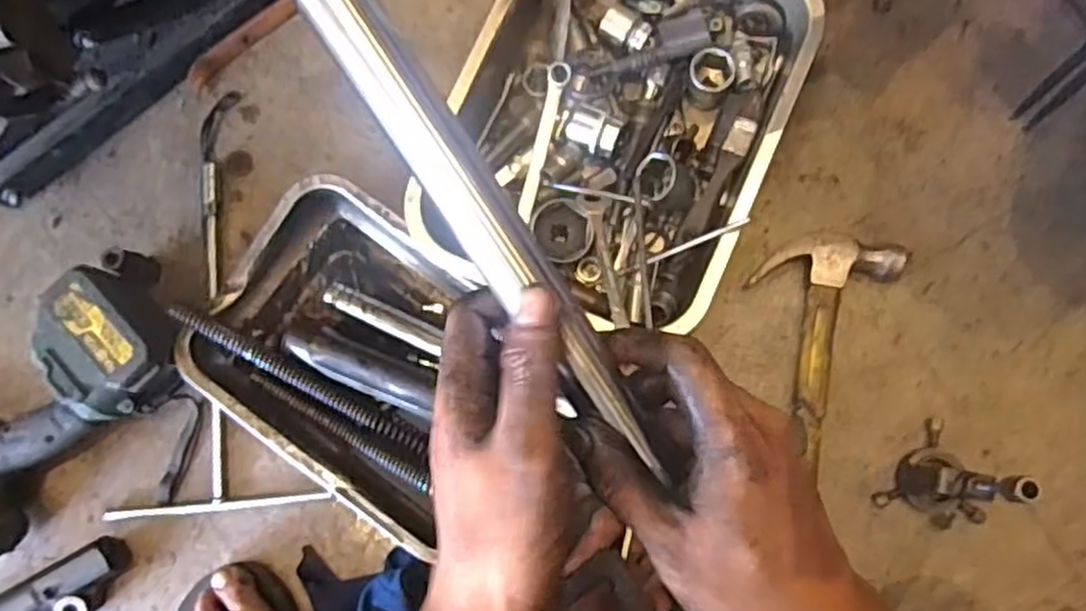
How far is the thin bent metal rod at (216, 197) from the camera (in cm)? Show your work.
Endpoints: (227, 92), (209, 301)
Actual span: about 19.2 cm
Apparent span = sqrt((227 - 209)^2 + (301 - 92)^2) = 210 px
Focal length: about 750 px
Distance = focal length * actual span / apparent span = 750 * 19.2 / 210 = 68.6 cm
